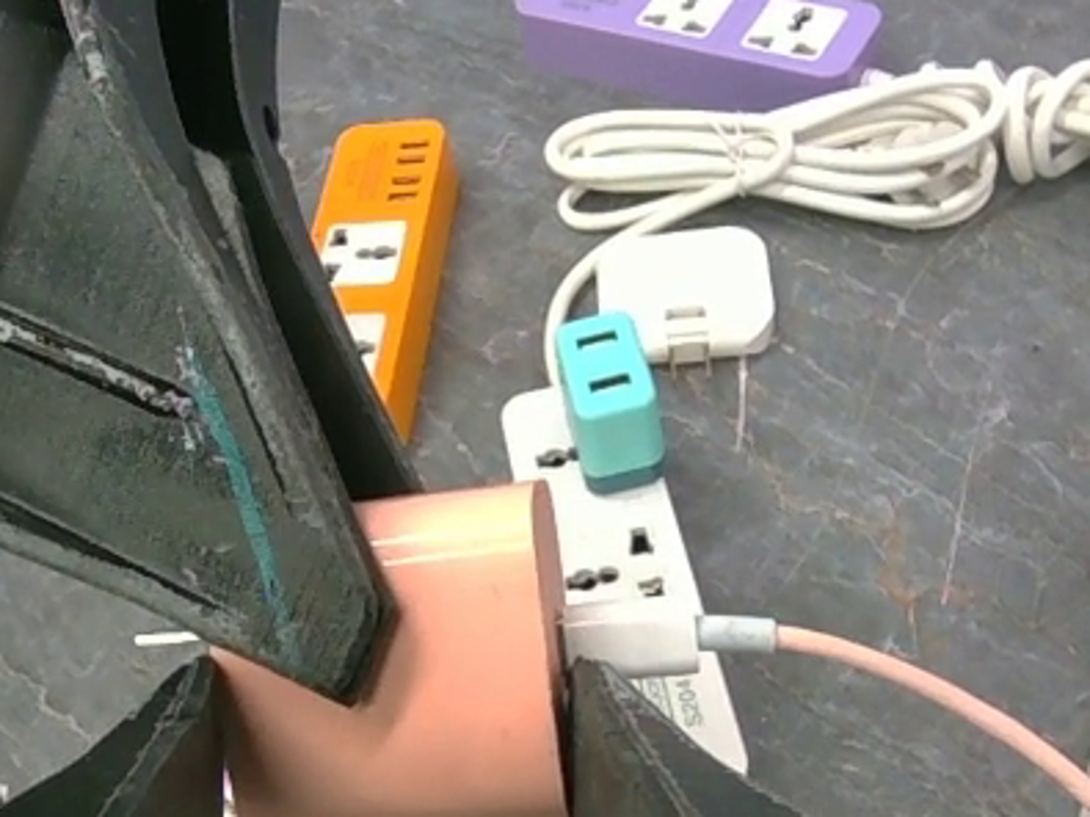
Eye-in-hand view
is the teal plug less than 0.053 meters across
Yep.
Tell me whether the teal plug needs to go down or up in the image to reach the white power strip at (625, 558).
Down.
